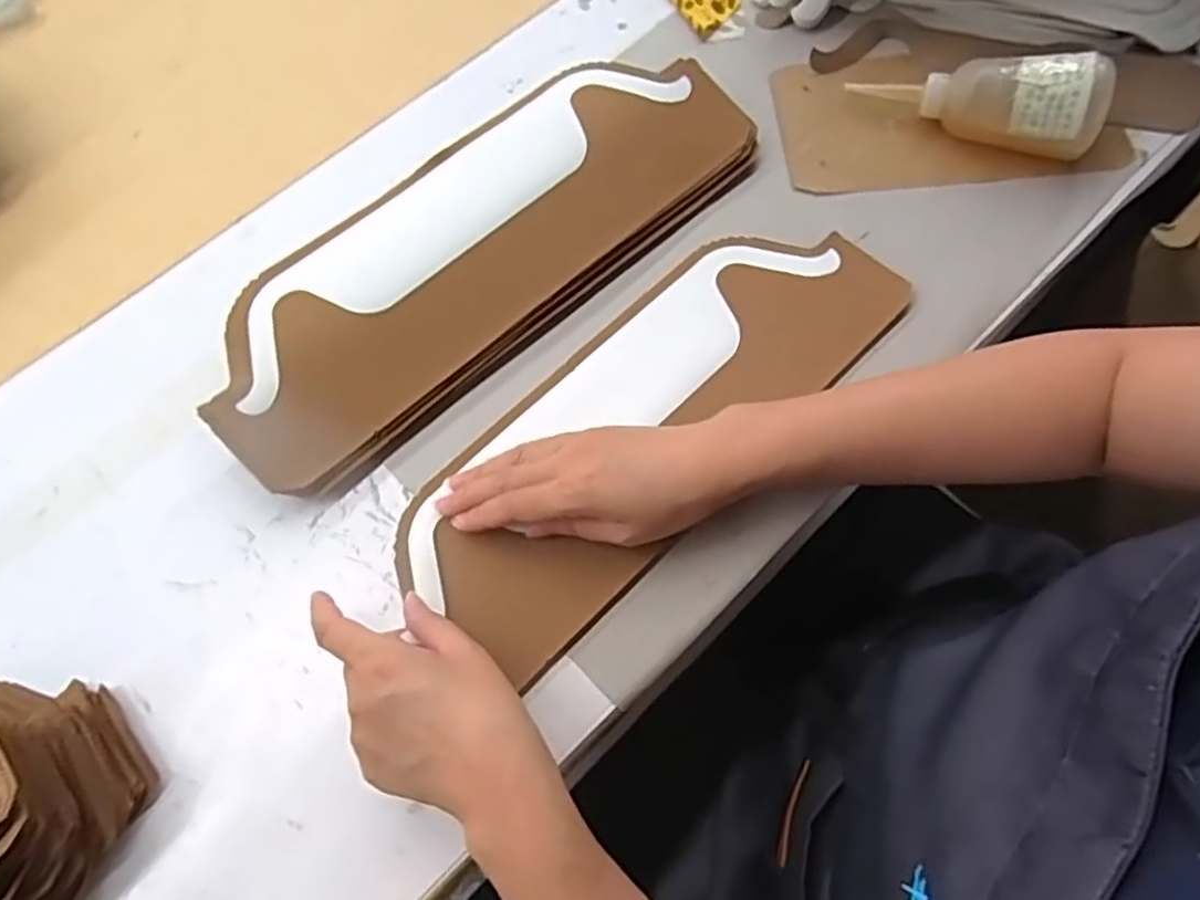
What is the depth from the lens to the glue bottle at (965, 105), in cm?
54.1
